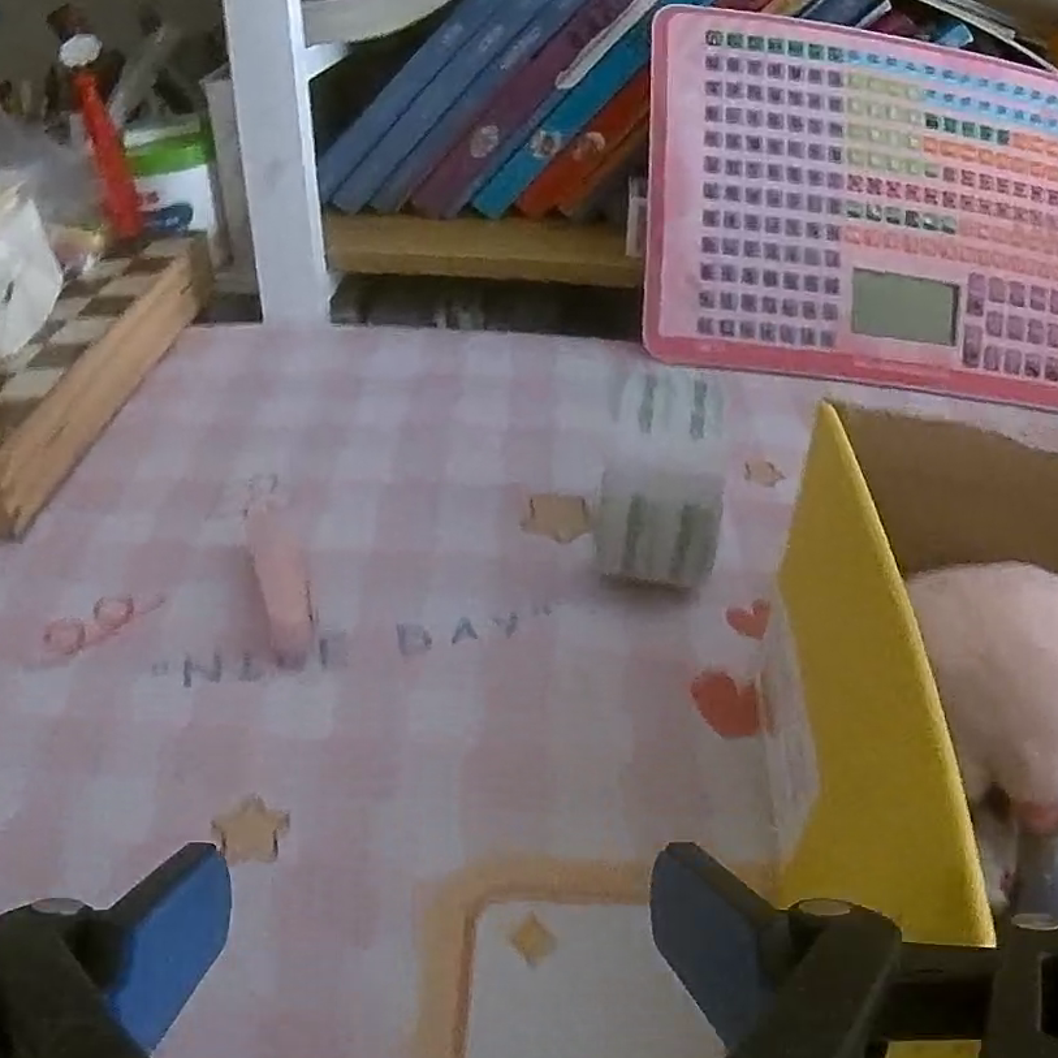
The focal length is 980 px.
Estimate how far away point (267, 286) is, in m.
0.577
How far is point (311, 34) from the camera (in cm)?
49.5
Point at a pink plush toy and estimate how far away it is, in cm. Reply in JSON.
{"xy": [1019, 652], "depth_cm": 25.2}
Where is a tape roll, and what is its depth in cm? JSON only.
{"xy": [664, 476], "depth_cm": 33.9}
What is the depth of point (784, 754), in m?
0.298
